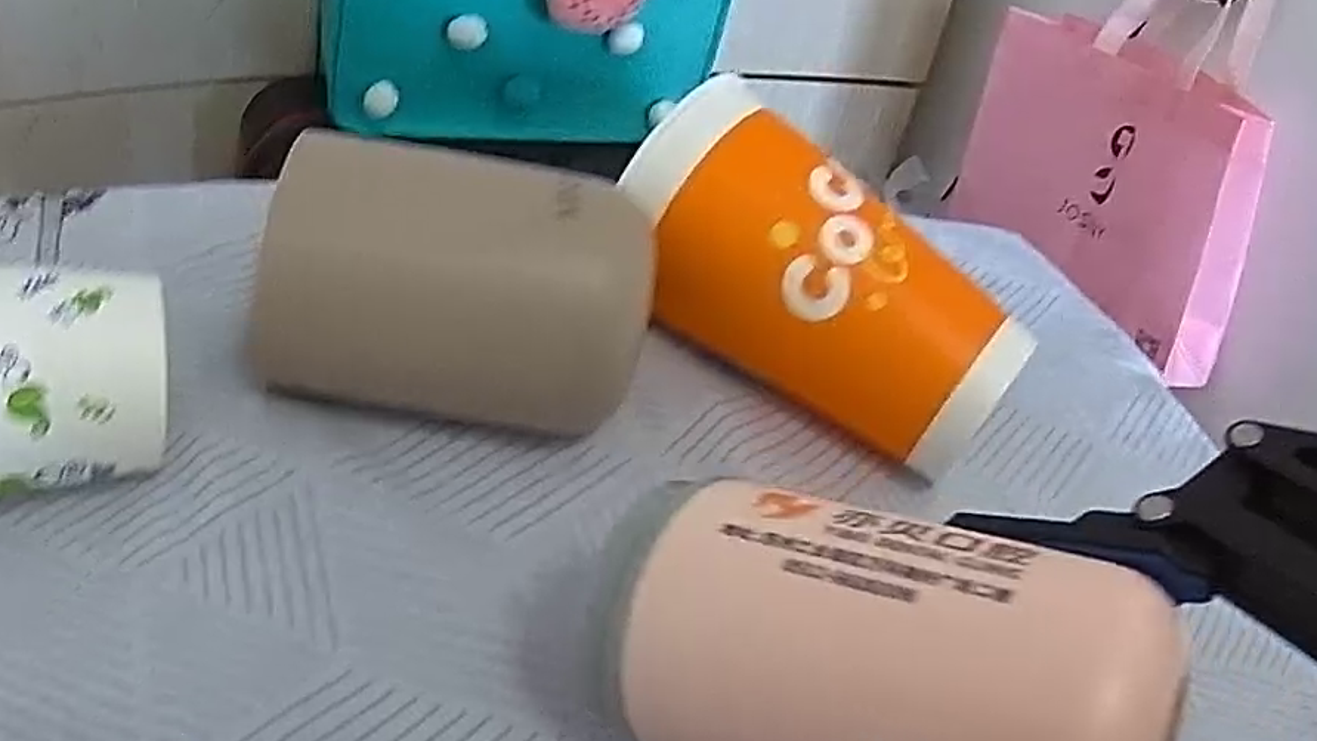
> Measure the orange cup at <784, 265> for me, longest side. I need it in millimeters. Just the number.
138
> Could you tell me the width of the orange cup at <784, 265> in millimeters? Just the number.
72
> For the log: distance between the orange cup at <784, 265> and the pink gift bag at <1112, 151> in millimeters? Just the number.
722
